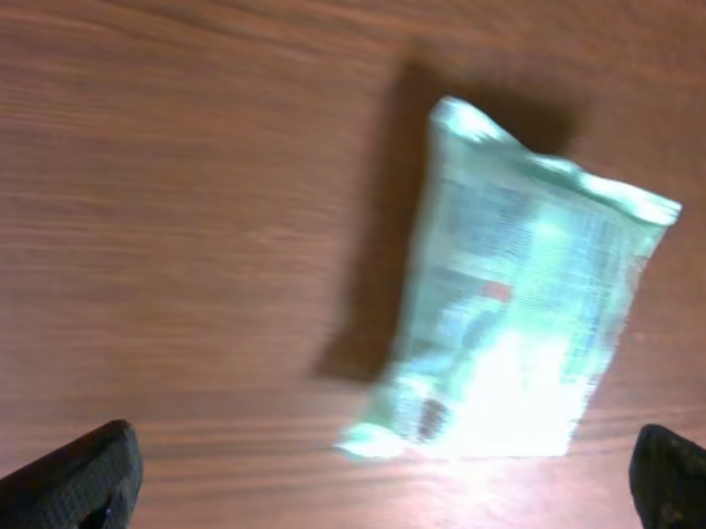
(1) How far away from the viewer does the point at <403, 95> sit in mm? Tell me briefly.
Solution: That's 161 mm.
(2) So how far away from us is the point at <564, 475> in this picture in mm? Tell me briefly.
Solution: Roughly 244 mm from the viewpoint.
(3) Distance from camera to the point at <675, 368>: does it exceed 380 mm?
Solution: no
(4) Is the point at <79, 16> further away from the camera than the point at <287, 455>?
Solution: no
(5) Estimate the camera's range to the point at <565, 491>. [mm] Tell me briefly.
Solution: Estimated at 249 mm.
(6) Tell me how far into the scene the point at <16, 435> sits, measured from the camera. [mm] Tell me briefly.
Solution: 175 mm or so.
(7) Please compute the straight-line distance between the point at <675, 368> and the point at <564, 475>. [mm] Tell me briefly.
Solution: My estimate is 76 mm.
